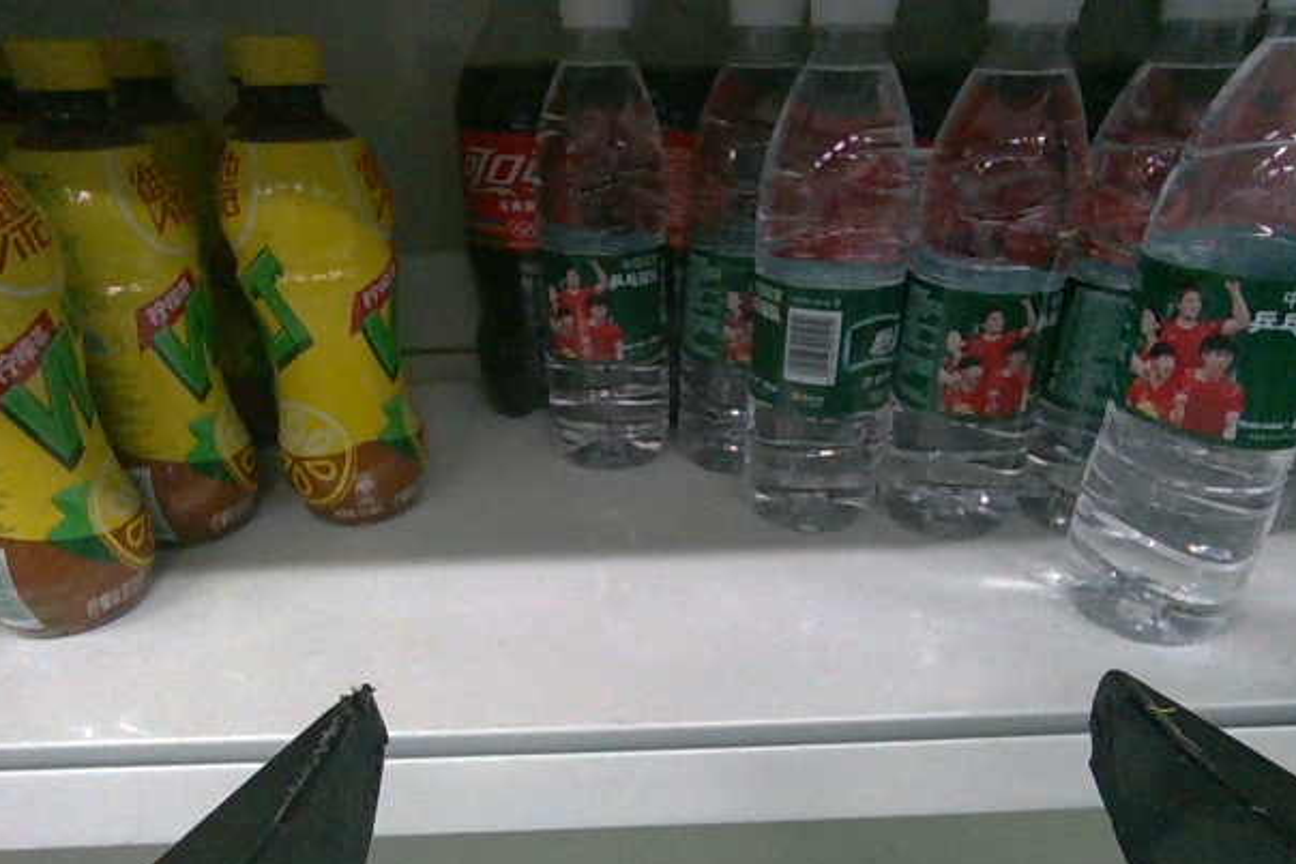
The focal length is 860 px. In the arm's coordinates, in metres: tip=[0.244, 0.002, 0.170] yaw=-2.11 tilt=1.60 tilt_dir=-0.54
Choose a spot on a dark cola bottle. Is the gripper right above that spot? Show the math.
Dark cola bottle: pixel (496, 213)
Spot straight below the gripper: below the image
Error right in the image ≈ -0.087 m
Error up in the image ≈ 0.398 m
Image right, in the arm's axes = (cos(yaw), sin(yaw)) = (cos(-2.11), sin(-2.11)) = (-0.513, -0.858)
Image up, in the arm's axes = (-sin(yaw), cos(yaw)) = (0.858, -0.513)
Move = error right × image right + error up × image up = -0.087 × (-0.513, -0.858) + 0.398 × (0.858, -0.513) = (0.386, -0.130) m
Goal = tip + move = (0.244, 0.002) + (0.386, -0.130) = (0.630, -0.128) m
Distance to move = √(0.386² + (-0.130)²) = 0.407 m
Lined up (within 0.02 m)? 0.407 ≥ 0.02, so no
